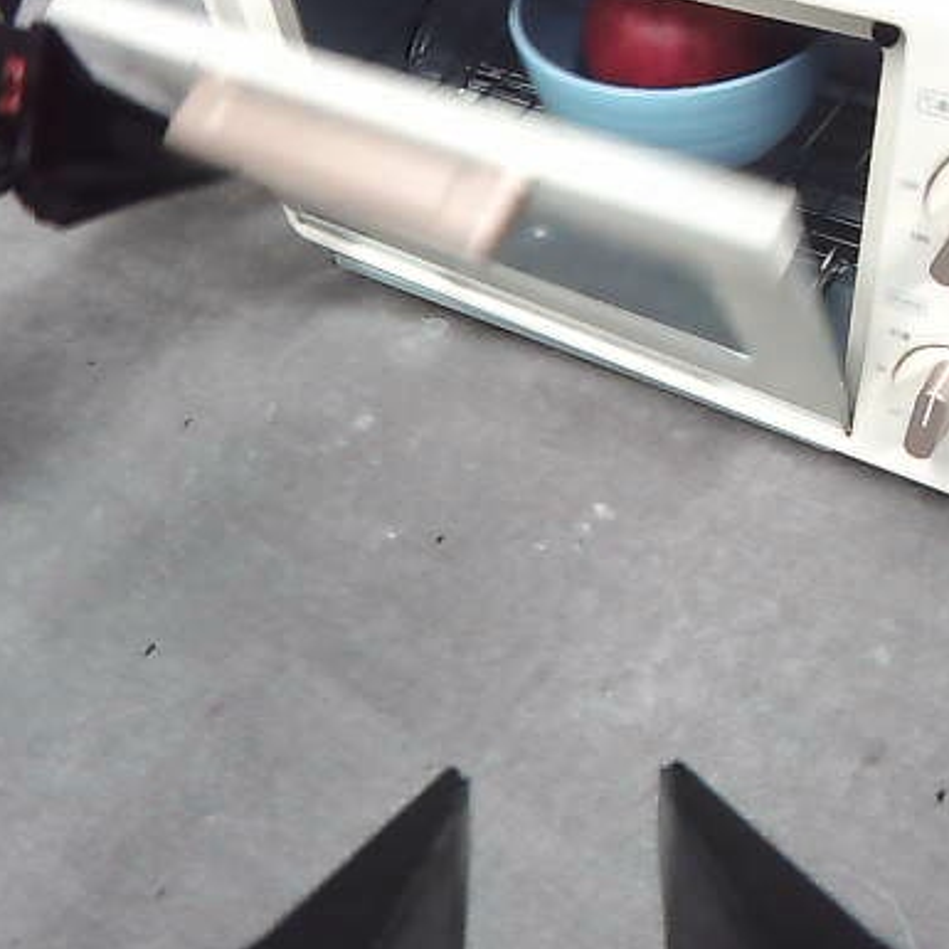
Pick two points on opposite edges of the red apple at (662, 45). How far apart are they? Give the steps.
Real span ≈ 6.4 cm
Opposite edges: (584, 28), (757, 66)
Span in the image = √((757 − 584)² + (66 − 28)²) = 177 px
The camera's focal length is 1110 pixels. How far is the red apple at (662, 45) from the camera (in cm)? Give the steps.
Depth = focal length × real span ÷ span in the image = 1110 × 6.4 ÷ 177 = 40.1 cm
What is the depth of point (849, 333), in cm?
39.1
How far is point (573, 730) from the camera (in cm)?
40.0
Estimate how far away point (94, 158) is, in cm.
42.1
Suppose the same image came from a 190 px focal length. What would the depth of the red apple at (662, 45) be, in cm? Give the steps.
Depth = focal length × real span ÷ span in the image = 190 × 6.4 ÷ 177 = 6.9 cm
